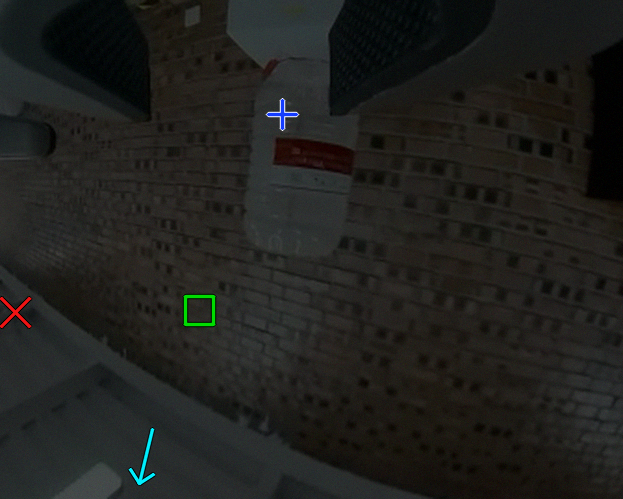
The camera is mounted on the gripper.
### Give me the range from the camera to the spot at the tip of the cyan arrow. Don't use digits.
four feet

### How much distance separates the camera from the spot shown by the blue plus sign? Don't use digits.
two feet

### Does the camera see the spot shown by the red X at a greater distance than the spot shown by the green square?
yes

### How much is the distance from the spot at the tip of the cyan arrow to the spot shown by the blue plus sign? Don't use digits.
seven feet

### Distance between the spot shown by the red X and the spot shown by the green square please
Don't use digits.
nine feet

